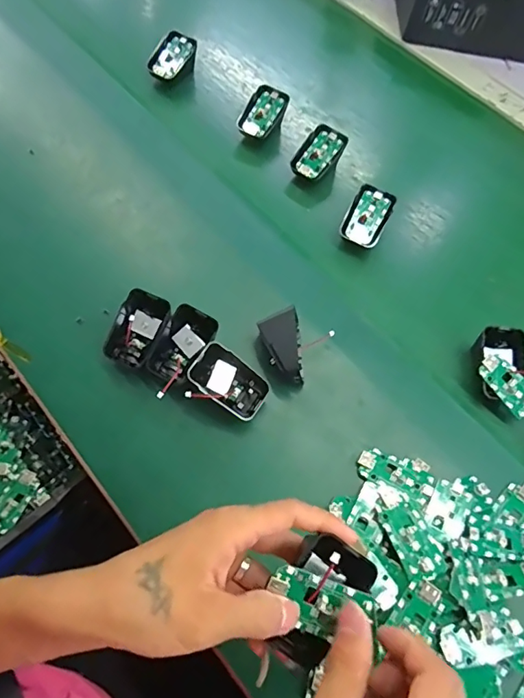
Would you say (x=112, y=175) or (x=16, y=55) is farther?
(x=16, y=55)

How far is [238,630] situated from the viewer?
248 mm

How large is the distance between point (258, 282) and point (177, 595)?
1.102 feet

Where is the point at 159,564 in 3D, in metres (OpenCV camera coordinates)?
(-0.053, 0.112, 0.253)

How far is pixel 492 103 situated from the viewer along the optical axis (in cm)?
69.2

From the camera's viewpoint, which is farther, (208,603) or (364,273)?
(364,273)

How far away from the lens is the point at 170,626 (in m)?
0.239

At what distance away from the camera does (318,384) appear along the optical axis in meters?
0.469

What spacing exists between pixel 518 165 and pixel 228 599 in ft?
2.308

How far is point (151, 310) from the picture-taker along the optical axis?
1.470 feet

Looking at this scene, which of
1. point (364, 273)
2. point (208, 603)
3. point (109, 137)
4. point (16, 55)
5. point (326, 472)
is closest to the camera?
point (208, 603)

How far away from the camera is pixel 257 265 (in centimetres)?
52.7

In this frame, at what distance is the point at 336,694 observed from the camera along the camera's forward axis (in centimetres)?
24.4

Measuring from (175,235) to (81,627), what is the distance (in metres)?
0.388

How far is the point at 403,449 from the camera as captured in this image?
43.5cm

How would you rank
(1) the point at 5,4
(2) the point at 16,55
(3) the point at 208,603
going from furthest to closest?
(1) the point at 5,4 → (2) the point at 16,55 → (3) the point at 208,603

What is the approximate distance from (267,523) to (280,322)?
0.701 ft

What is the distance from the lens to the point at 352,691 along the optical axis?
0.799 ft

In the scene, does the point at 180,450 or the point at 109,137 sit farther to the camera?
the point at 109,137

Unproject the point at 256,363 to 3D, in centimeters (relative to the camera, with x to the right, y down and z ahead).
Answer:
(-0.6, 1.4, 47.0)

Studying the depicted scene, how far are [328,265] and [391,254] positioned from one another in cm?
7.4

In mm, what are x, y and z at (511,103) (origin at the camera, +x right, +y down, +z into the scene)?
(357, -350, 694)

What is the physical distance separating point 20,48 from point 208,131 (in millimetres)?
310
